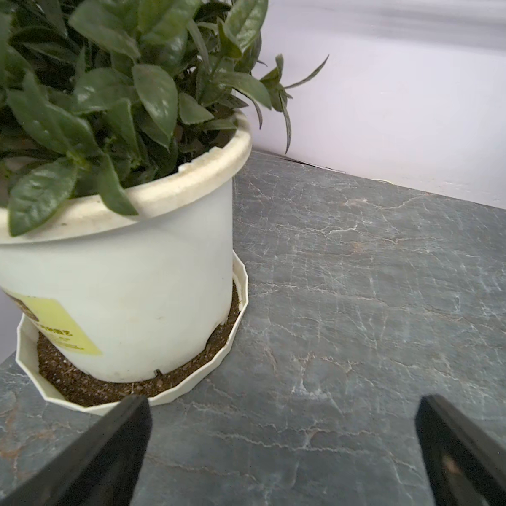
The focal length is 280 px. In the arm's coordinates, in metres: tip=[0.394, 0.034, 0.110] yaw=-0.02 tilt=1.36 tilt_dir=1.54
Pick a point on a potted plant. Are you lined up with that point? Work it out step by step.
Potted plant: pixel (65, 157)
Where the gripper would land if lowered straight down: (268, 493)
Error right in the image ≈ -0.078 m
Error up in the image ≈ 0.054 m
Image right, in the arm's axes = (cos(yaw), sin(yaw)) = (cos(-0.02), sin(-0.02)) = (1.000, -0.020)
Image up, in the arm's axes = (-sin(yaw), cos(yaw)) = (0.020, 1.000)
Move = error right × image right + error up × image up = -0.078 × (1.000, -0.020) + 0.054 × (0.020, 1.000) = (-0.077, 0.056) m
New position = tip + move = (0.394, 0.034) + (-0.077, 0.056) = (0.317, 0.090) m
Distance to move = √((-0.077)² + 0.056²) = 0.095 m
Lined up (within 0.02 m)? 0.095 ≥ 0.02, so no
